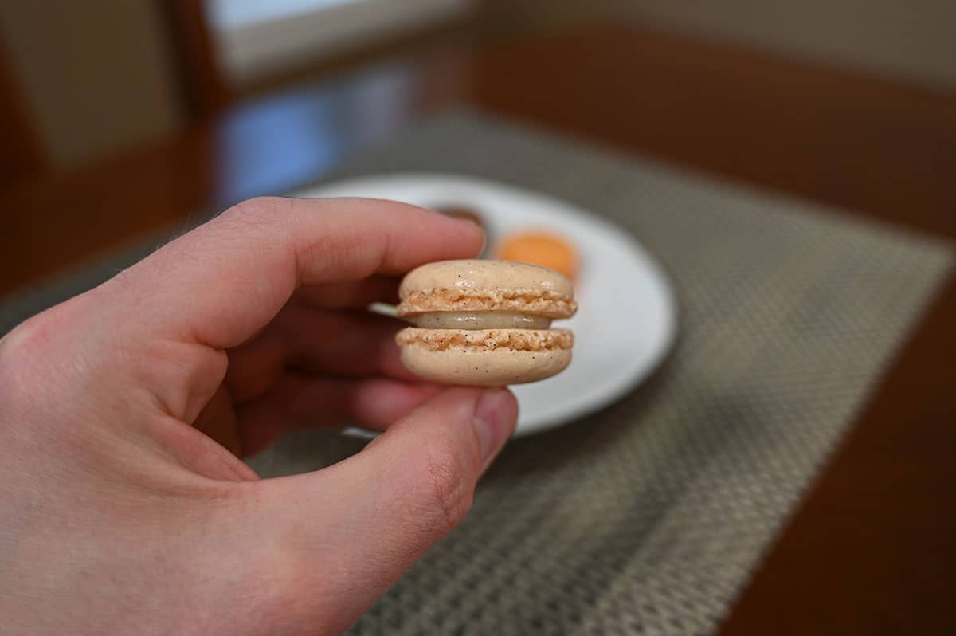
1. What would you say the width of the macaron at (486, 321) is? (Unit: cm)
5 centimetres.
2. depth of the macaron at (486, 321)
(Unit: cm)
23 centimetres.
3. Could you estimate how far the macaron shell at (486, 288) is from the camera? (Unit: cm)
23 centimetres.
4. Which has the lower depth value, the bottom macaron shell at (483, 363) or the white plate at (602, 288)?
The bottom macaron shell.
